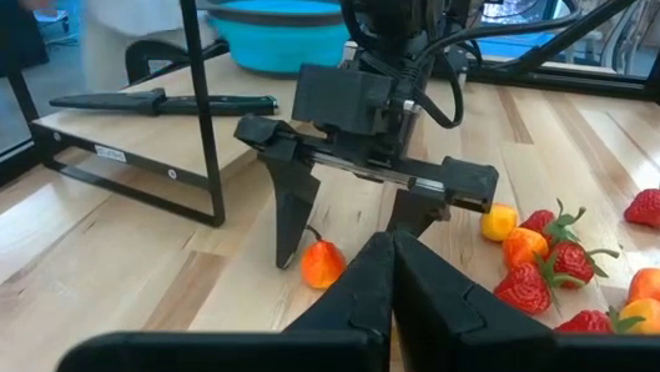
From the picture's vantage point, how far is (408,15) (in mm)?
217

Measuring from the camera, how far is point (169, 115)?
391 millimetres

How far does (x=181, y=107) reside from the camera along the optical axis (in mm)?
390

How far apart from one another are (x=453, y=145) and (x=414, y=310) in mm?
408

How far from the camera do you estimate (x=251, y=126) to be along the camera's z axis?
11.24 inches

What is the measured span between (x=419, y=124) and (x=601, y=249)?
0.256 m

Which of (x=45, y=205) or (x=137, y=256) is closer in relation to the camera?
(x=137, y=256)

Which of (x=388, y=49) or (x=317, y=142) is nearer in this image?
(x=388, y=49)

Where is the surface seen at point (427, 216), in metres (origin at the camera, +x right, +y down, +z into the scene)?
(0.063, 0.020, 0.259)

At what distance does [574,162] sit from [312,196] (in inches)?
12.35

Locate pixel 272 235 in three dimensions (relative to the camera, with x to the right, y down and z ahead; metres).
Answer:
(-0.044, 0.038, 0.321)

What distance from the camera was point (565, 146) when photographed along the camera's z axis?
46.2 cm

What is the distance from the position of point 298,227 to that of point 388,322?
0.234 meters

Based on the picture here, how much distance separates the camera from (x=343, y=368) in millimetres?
35

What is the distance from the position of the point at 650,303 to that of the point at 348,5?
0.251 meters

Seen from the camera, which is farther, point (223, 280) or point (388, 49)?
point (223, 280)

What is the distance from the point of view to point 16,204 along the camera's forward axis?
34.8 centimetres

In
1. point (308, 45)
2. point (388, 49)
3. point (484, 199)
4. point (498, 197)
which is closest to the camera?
point (484, 199)

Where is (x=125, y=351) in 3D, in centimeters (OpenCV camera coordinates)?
(-1.7, 1.4, 3.5)

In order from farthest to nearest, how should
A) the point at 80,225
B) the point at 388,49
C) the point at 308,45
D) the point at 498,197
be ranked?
the point at 308,45 → the point at 498,197 → the point at 80,225 → the point at 388,49

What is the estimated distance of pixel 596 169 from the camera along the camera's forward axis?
0.417 meters

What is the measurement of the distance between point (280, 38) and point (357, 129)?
270mm

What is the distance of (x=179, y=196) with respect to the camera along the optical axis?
0.358 m
